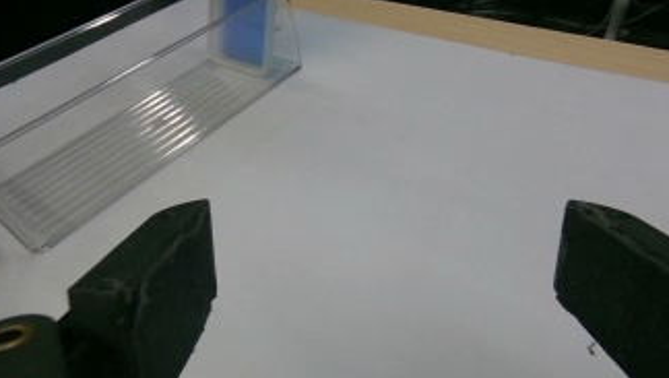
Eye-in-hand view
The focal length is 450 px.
| the point at (96, 193) camera depth | 12 inches |
| lens-to-point at (589, 277) distance | 3 inches |
| the point at (546, 85) distance from lens | 13 inches |
| the point at (523, 180) or the point at (139, 288) farther away | the point at (523, 180) |
| greater camera distance (the point at (645, 294), the point at (360, 98)) | the point at (360, 98) |
